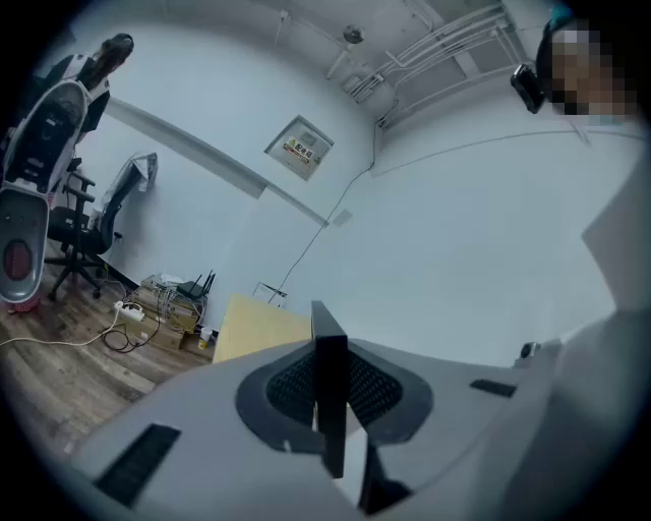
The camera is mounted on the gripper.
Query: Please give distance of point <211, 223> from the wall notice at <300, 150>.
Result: 1.017 meters.
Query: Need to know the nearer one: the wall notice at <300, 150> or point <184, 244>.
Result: Point <184, 244>.
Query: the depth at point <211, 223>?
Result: 1.073 meters.
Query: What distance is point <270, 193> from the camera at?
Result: 1.185 meters.
